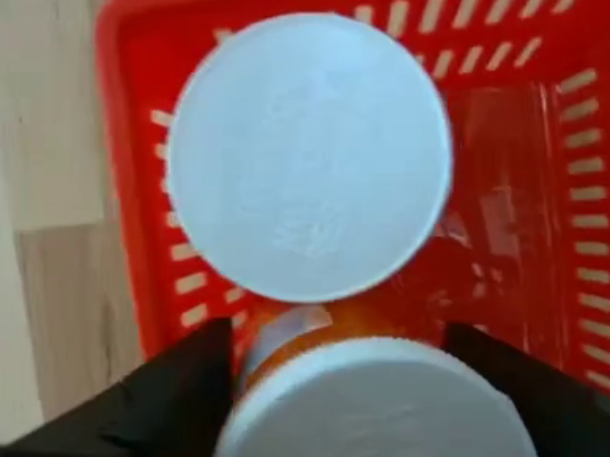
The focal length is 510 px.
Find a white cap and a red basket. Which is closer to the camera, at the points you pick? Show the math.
White cap: pixel (308, 145), depth ≈ 7.8 cm
Red basket: pixel (602, 249), depth ≈ 13.2 cm
Compare the depths: 7.8 < 13.2
Closer to the camera: white cap
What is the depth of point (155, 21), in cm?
9.3
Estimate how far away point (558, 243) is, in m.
0.143
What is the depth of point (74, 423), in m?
0.063
